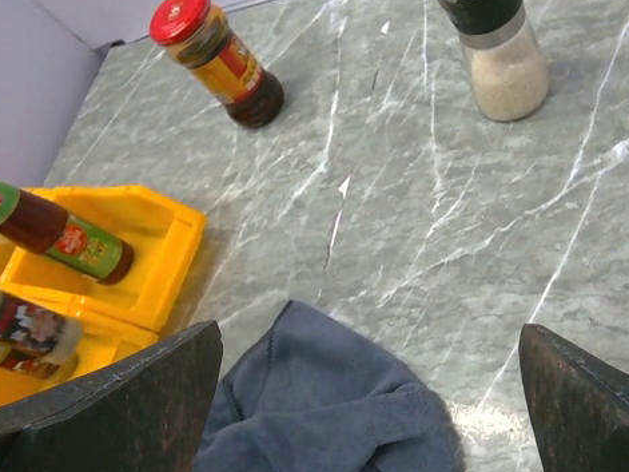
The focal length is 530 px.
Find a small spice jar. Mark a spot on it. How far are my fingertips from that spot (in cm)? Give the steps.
Where the fingertips would meet: at (366, 337), depth ≈ 14.9 cm
Small spice jar: at (190, 26), depth ≈ 46.1 cm
Ahead = object depth − fingertip depth = 46.1 − 14.9 = 31.2 cm
Right of the fingertips ≈ -16.7 cm
Down from the fingertips ≈ -23.5 cm
Distance = √(ahead² + right² + down²) = √(31.2² + (-16.7)² + (-23.5)²) = 42.5 cm
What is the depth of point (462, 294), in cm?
39.1
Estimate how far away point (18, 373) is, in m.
0.53
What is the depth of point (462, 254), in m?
0.41
